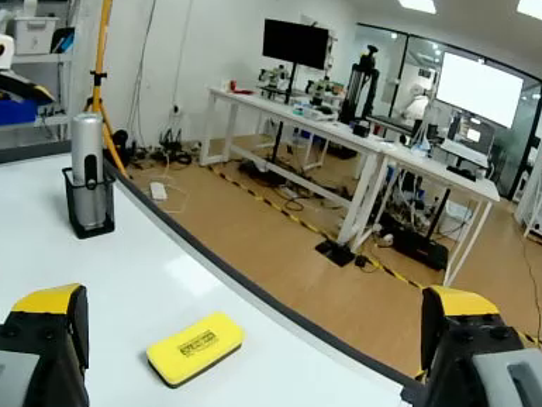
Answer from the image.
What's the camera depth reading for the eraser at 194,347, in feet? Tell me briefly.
It's 0.9 ft away.
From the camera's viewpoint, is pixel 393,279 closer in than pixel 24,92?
No
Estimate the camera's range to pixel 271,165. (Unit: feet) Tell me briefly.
8.7 ft.
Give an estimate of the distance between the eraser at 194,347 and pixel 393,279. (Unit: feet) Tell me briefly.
About 5.8 ft.
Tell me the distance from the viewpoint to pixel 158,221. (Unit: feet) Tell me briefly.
1.7 ft or so.
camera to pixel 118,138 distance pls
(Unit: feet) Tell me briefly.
The depth is 6.5 ft.
